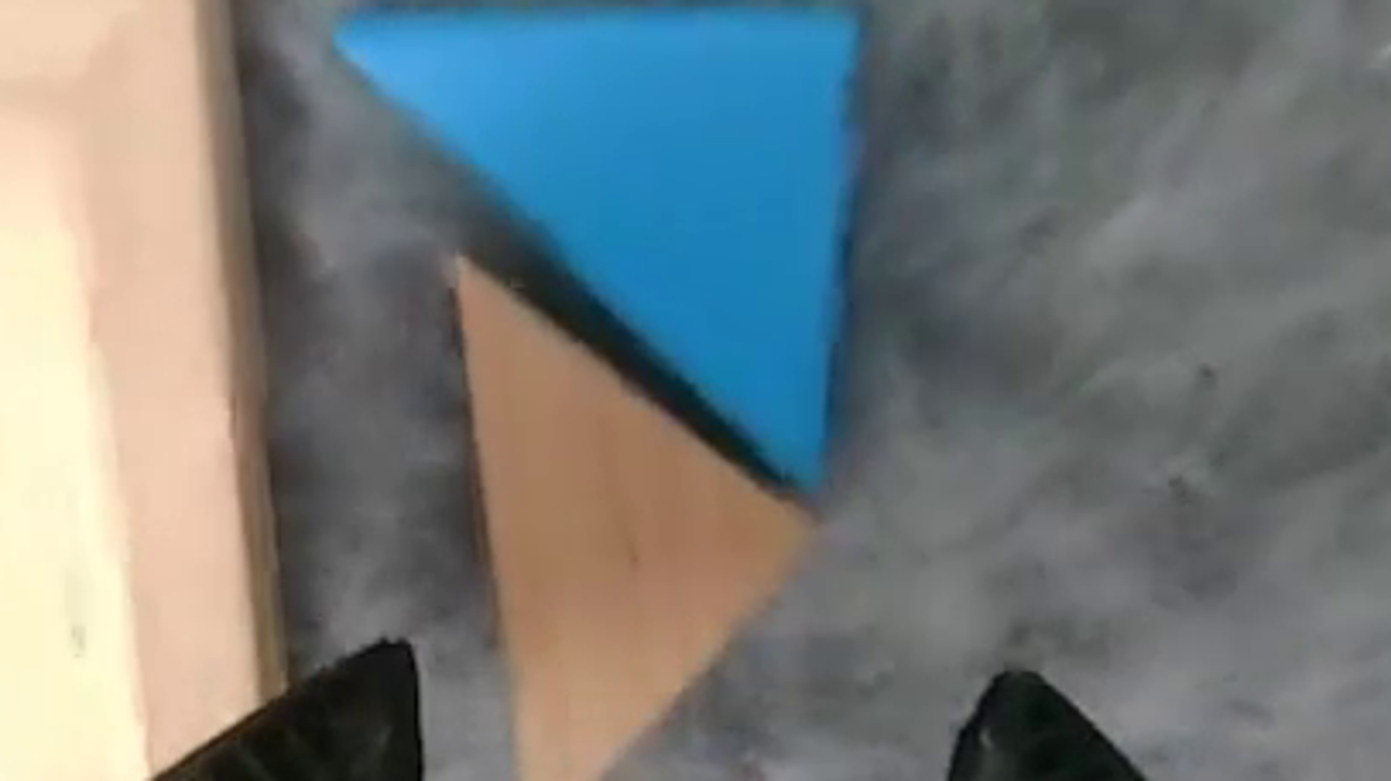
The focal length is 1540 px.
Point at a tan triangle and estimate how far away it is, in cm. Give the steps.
Position in the image: (635, 546)
Edge pixels: (492, 547), (794, 508)
Span in pixels = √((794 − 492)² + (547 − 508)²) = 305 px
Physical span ≈ 2.3 cm
Depth = focal length × physical span / span in pixels = 1540 × 2.3 / 305 = 11.6 cm
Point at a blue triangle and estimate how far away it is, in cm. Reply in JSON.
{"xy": [666, 142], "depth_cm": 10.4}
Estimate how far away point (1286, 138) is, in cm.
11.0
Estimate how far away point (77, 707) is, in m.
0.130
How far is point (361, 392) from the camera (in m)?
0.120
